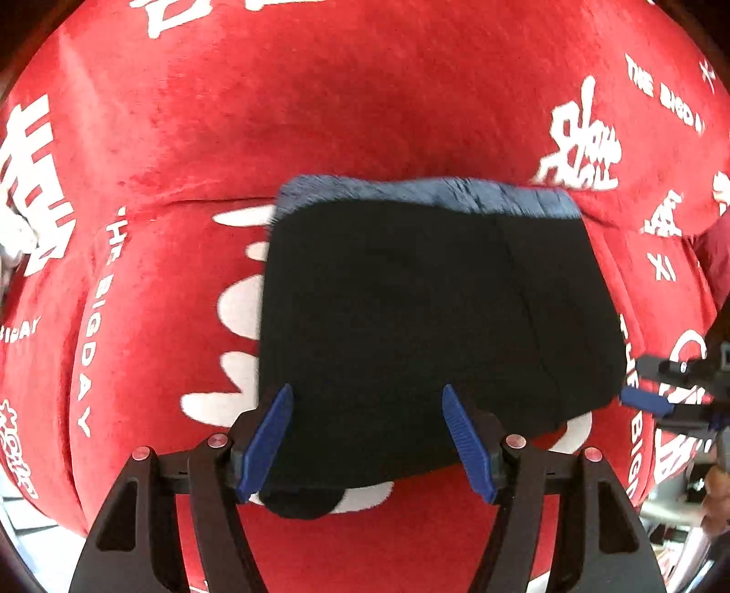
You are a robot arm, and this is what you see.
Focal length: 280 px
Looking at the red plush cover @ 320,113 and the black pants @ 424,319, the camera sits closer to the black pants.
Compared with pixel 485,469, pixel 424,438 is farther from the lens by 7.7 cm.
Along the optical axis, pixel 331,134 is offset behind pixel 492,395 by 7.1 cm.
In this image, the depth of pixel 289,109 is roughly 19.9 cm.
